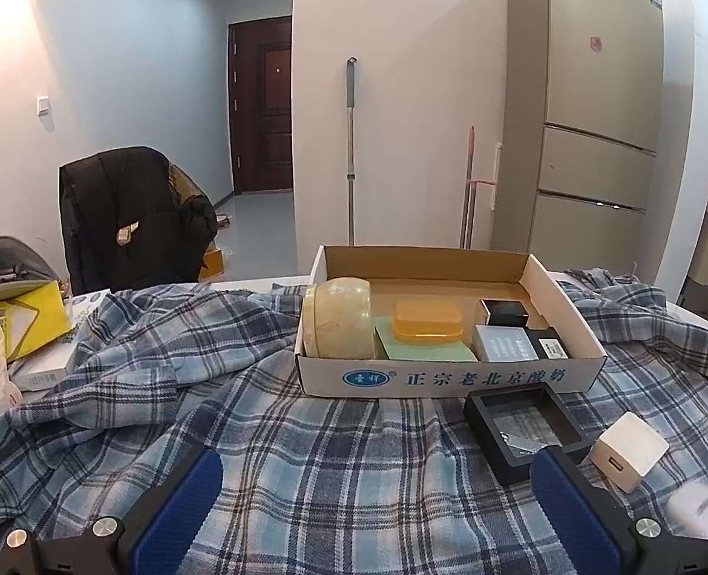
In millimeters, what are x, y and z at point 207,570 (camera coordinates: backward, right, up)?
(-139, -80, -141)

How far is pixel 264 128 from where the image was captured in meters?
3.911

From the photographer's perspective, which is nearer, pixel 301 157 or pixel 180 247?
pixel 180 247

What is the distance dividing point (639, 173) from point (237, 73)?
4.053 meters

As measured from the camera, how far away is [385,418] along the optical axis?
23.6 centimetres

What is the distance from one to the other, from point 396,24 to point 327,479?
1707 millimetres

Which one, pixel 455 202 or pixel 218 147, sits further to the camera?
pixel 218 147

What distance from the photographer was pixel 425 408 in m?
0.247

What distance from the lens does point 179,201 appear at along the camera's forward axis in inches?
51.08

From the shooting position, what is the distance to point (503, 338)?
28.9 cm

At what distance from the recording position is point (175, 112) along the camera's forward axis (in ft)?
8.738

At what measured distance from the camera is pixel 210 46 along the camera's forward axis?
3.070 meters

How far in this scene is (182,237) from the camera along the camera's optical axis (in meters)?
1.312

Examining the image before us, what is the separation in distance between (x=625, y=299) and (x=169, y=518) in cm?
48.2

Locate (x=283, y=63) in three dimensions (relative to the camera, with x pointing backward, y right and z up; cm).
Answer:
(-358.2, -81.0, 252.9)

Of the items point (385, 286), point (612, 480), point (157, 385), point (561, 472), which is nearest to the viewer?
point (561, 472)

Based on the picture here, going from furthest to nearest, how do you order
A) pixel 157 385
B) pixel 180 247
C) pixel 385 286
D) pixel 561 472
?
pixel 180 247
pixel 385 286
pixel 157 385
pixel 561 472

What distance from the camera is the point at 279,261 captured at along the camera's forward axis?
2364 mm

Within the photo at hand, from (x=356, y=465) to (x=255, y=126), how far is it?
4.339 metres

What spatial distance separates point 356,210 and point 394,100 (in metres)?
0.542

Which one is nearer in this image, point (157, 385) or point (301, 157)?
point (157, 385)

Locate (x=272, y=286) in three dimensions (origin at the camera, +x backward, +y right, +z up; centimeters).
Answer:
(-41.6, -9.3, 0.2)

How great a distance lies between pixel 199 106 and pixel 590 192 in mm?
3385
